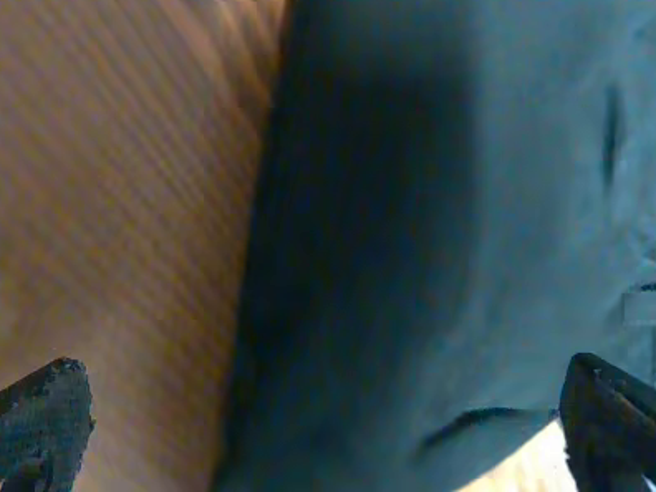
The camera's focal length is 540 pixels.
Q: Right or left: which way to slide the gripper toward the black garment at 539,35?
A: right
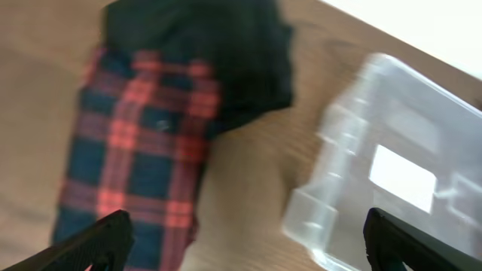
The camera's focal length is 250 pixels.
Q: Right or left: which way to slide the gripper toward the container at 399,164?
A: right
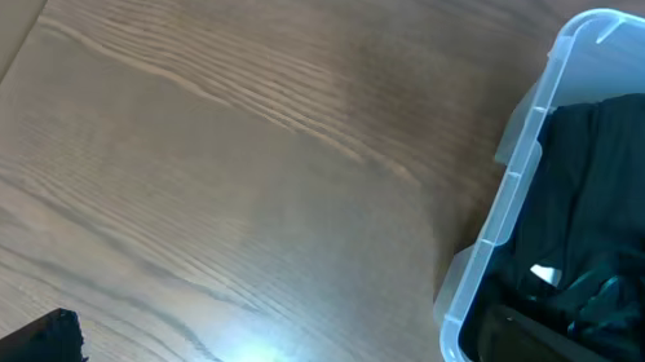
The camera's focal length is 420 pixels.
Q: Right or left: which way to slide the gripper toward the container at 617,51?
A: right
